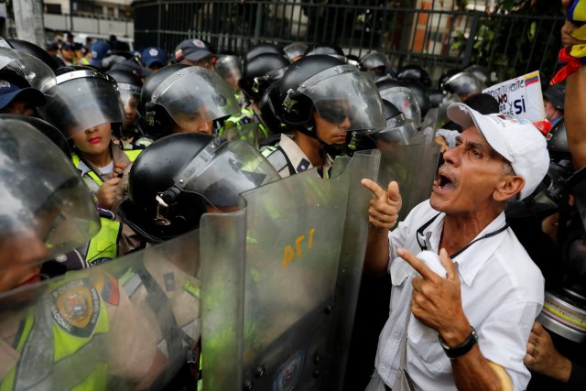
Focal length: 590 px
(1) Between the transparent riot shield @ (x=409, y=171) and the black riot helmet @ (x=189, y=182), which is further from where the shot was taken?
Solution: the transparent riot shield
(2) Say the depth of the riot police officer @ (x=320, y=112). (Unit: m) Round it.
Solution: approximately 1.65m
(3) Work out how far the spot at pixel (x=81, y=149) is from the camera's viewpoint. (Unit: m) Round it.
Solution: approximately 1.82m
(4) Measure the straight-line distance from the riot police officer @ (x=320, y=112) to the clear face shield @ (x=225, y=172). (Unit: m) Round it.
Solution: approximately 0.56m
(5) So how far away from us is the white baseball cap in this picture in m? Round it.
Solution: approximately 1.18m
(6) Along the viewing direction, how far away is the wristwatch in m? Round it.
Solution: approximately 1.06m
